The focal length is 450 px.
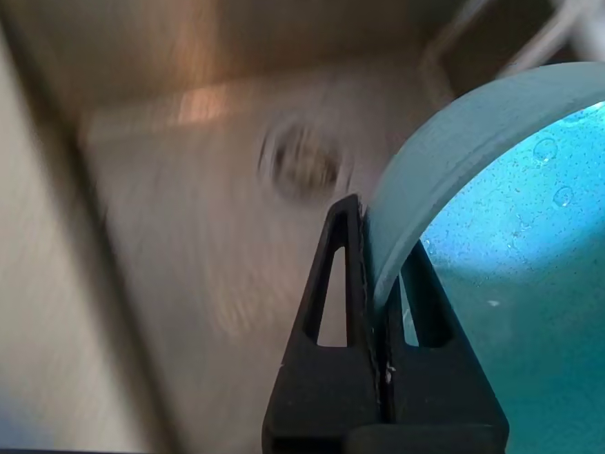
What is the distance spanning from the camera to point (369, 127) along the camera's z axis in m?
0.56

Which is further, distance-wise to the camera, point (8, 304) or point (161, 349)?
point (161, 349)

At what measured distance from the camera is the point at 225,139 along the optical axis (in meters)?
0.50

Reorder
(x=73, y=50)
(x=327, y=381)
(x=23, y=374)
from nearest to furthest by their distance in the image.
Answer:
(x=327, y=381) < (x=23, y=374) < (x=73, y=50)

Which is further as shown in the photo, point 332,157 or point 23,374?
point 332,157

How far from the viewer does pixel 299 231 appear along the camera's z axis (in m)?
0.52

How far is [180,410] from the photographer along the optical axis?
421mm

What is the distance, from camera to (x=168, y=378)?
427 millimetres

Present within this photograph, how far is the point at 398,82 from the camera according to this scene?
56.2cm

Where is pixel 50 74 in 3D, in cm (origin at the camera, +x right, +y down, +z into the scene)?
(-17.4, -10.5, 31.8)

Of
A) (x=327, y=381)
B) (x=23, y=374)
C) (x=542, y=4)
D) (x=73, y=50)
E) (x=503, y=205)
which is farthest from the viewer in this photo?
(x=542, y=4)

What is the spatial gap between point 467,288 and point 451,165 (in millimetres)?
85

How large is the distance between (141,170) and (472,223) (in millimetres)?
383

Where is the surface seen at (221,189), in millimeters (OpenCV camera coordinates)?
(-86, -41, 493)

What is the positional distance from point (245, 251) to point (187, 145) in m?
0.13

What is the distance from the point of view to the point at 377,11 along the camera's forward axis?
43.3 cm

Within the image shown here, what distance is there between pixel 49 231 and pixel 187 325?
0.749 ft

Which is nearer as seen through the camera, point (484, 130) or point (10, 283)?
point (484, 130)

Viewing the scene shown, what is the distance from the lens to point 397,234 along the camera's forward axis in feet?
0.30

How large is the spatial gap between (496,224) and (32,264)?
22.1 centimetres

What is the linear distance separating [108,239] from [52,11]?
0.21 m

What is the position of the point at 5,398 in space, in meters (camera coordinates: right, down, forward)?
(-0.138, 0.080, 0.213)

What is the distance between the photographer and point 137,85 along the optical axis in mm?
380
